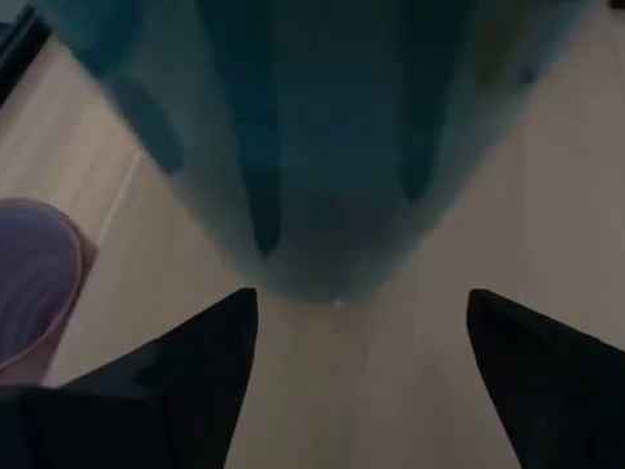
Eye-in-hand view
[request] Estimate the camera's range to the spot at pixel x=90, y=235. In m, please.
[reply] 0.312 meters or so.
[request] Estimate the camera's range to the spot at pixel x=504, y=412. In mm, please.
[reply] About 88 millimeters from the camera.
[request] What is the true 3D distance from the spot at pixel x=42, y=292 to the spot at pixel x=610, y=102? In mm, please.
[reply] Close to 313 millimeters.
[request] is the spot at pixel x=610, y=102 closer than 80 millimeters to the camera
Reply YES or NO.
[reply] NO
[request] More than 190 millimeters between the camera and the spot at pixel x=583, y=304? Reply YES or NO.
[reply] NO
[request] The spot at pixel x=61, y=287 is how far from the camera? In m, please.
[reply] The camera is 0.262 meters from the spot at pixel x=61, y=287.
